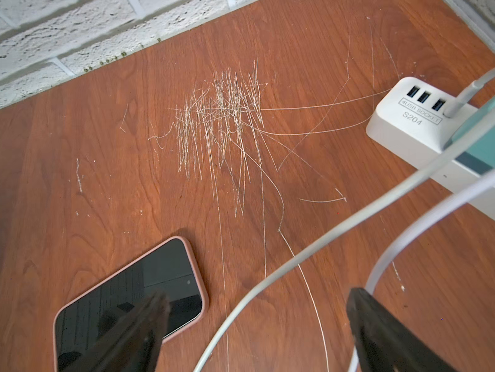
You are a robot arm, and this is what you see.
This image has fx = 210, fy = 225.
- how much sideways and how much vertical for the gripper to target the pink-cased rectangular phone
[cm] Round it.
= 6 to the left; 9 down
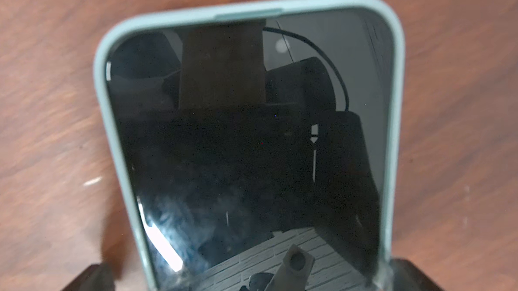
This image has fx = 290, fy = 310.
- how much sideways and how much vertical for the gripper to target the phone at (250, 97)
[cm] Round it.
= 0 to the left; 5 up
